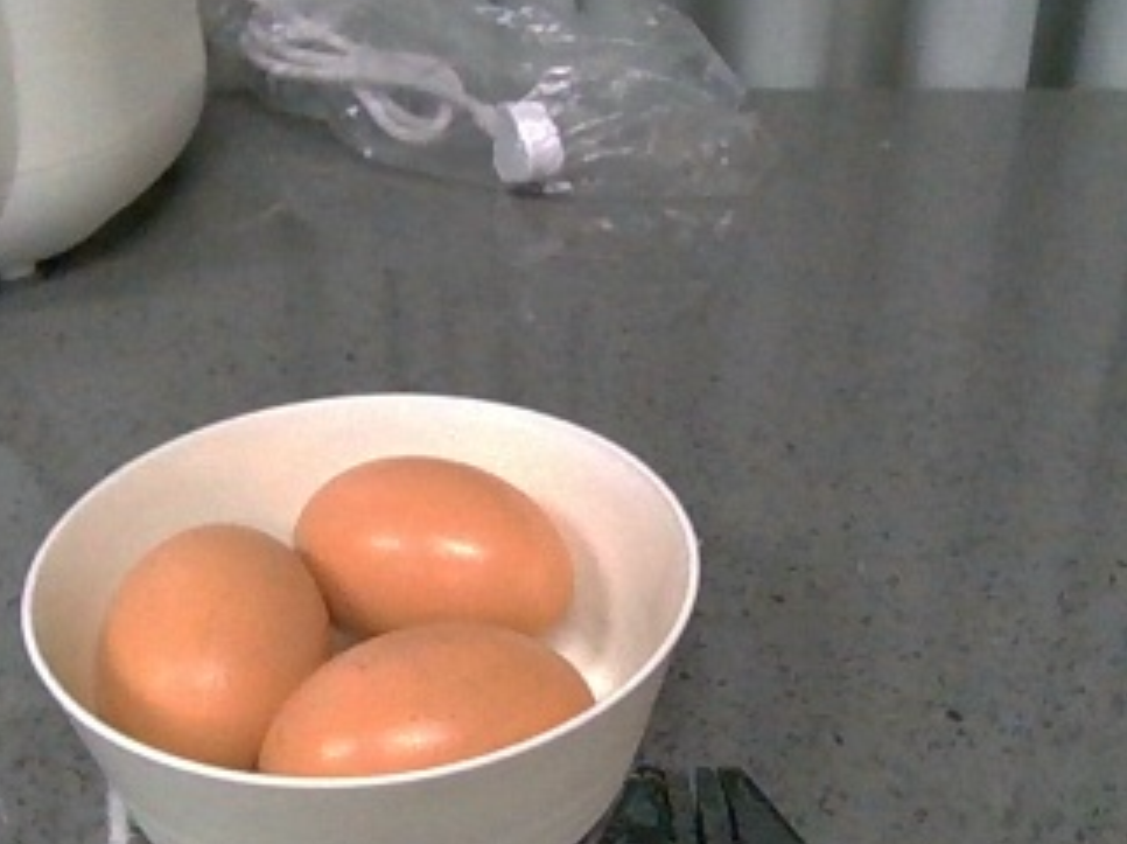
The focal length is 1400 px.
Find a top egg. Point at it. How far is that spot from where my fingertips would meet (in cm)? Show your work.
Where the fingertips would meet: pixel (651, 806), depth: about 10.0 cm
Top egg: pixel (411, 537), depth: about 26.9 cm
Ahead = object depth - fingertip depth = 26.9 - 10.0 = 16.9 cm
Right of the fingertips: about -3.3 cm
Down from the fingertips: about -1.4 cm
Straight-line distance = sqrt(ahead^2 + right^2 + down^2) = sqrt(16.9^2 + (-3.3)^2 + (-1.4)^2) = 17.3 cm
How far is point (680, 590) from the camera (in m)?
0.241
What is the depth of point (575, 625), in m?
0.277
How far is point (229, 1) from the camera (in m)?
0.632
